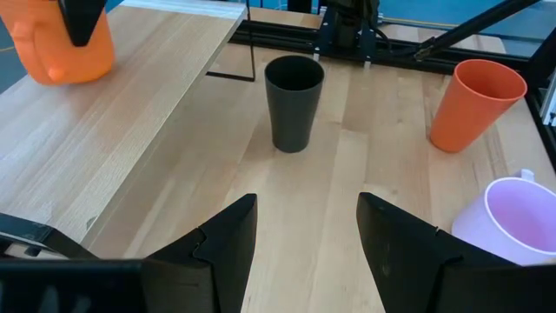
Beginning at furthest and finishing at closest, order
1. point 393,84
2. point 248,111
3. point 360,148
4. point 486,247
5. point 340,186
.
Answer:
point 393,84 > point 248,111 > point 360,148 > point 340,186 > point 486,247

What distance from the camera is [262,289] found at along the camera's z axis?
330 mm

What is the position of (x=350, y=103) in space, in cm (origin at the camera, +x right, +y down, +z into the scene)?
(13.2, -10.5, 53.0)

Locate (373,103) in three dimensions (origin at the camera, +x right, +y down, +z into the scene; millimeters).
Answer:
(177, -107, 530)

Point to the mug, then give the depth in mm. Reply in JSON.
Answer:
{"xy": [70, 43], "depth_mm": 270}

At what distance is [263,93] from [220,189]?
0.226 meters

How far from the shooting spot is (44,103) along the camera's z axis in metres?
0.301

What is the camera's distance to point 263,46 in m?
0.647

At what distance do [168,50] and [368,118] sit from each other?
1.126 ft

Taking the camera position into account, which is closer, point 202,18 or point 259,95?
point 202,18

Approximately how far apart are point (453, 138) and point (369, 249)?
41.9 cm

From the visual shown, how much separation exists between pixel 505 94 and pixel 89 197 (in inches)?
20.29

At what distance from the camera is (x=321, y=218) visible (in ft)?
1.267

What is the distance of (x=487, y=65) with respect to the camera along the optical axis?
0.399 metres

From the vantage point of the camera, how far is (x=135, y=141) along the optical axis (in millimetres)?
271

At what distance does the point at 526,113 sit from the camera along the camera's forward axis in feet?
1.709

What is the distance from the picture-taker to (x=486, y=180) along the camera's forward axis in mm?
427

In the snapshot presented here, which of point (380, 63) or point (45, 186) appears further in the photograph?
point (380, 63)
